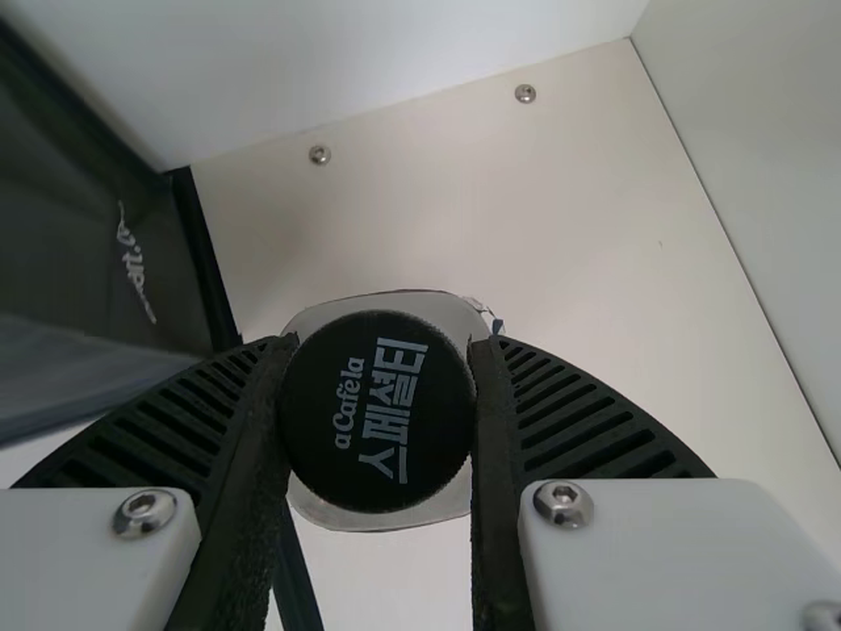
What's the z-distance of the black cap at pixel [377, 395] from the camera?
A: 4.2 centimeters B: 9.2 centimeters C: 1.9 centimeters
B
Can I get the width of the black cap at pixel [377, 395]?
A: 3.5 centimeters B: 1.9 centimeters
A
